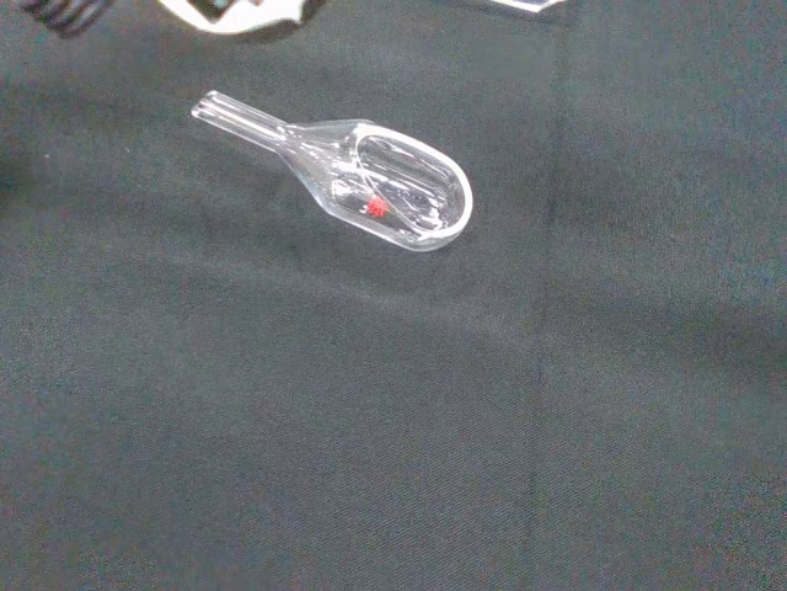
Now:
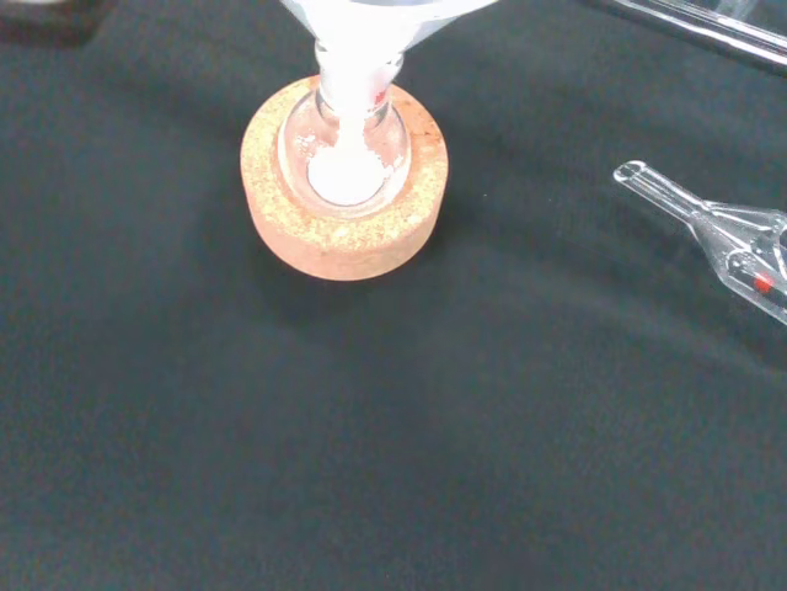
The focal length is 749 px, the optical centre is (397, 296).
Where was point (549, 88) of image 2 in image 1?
[129, 31]
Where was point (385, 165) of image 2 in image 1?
out of view
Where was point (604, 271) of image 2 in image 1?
[194, 220]
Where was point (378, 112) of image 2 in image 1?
out of view
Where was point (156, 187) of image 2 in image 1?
out of view
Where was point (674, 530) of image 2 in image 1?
[276, 498]
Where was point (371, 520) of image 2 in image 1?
out of view
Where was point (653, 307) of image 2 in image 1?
[253, 251]
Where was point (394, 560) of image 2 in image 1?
out of view
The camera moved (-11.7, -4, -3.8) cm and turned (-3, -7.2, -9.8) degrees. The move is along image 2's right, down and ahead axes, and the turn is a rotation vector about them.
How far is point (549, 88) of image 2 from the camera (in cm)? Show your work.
In image 1: (129, 31)
Lens distortion: small
With the camera's turn undone = (129, 31) rotated by (3, 7.2, 9.8) degrees = (277, -38)
Parallax in x = 277 - 549 = -272 px
Pixels from centre = 277 - 397 = -120 px
Depth = (focal length × move right - pixels from centre × move ahead) / parallax = (749 × (-11.7) - (-120) × (-3.8)) / (-272) = (-8763.3 - 456) / (-272) = -9219.3 / (-272) = 33.9 cm
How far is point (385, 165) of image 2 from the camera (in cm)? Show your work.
In image 1: out of view, so can't triangulate
Depth ≈ 27.8 cm
